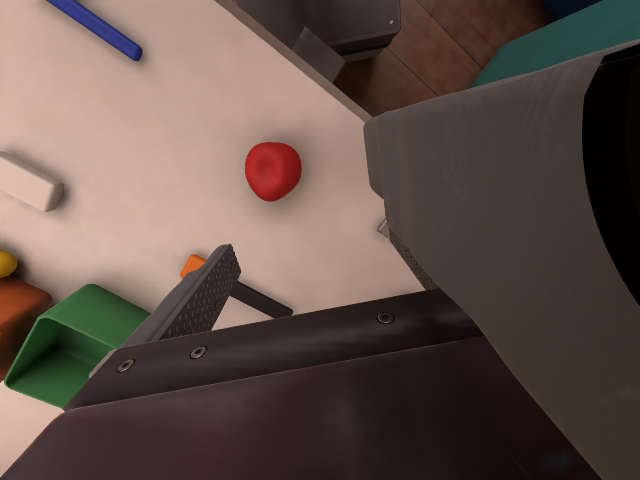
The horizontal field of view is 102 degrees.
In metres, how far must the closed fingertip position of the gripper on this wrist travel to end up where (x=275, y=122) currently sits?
0.132

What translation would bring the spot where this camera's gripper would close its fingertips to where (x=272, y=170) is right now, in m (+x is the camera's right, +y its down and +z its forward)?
(-0.035, -0.061, 0.036)

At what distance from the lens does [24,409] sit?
370 millimetres

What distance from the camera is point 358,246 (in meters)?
0.297

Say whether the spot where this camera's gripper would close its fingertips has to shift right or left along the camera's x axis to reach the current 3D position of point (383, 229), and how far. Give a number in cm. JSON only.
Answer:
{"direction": "right", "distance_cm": 7.5}

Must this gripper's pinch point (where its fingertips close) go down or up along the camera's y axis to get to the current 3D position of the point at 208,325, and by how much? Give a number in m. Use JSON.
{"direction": "down", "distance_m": 0.042}

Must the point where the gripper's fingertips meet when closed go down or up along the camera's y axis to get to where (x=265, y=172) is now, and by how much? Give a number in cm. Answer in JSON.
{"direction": "up", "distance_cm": 6.0}

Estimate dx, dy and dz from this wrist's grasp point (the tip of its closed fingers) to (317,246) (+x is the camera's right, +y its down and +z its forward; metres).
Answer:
(0.003, 0.005, 0.109)

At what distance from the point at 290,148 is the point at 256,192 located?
0.160 feet

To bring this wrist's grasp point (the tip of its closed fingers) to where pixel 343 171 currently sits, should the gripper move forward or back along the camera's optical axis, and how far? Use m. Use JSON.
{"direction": "forward", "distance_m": 0.079}

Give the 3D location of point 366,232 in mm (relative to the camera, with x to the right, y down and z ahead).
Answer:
(52, -8, 291)

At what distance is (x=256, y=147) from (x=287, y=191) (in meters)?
0.045

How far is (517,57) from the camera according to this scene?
745 millimetres

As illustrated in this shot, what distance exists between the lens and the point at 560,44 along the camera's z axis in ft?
2.016

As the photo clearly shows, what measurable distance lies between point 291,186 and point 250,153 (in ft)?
0.145

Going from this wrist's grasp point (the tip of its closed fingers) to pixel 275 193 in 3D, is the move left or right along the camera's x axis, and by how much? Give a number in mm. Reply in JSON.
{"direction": "left", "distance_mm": 33}

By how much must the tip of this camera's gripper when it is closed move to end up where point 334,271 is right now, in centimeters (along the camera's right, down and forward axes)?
(2.3, 3.5, 12.3)

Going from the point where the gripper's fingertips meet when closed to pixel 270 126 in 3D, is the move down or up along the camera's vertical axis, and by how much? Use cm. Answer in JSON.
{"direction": "up", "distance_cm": 10.9}

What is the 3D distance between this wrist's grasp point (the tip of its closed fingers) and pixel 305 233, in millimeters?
104

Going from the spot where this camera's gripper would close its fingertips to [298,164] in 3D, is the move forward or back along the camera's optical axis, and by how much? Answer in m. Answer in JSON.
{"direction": "forward", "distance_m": 0.047}
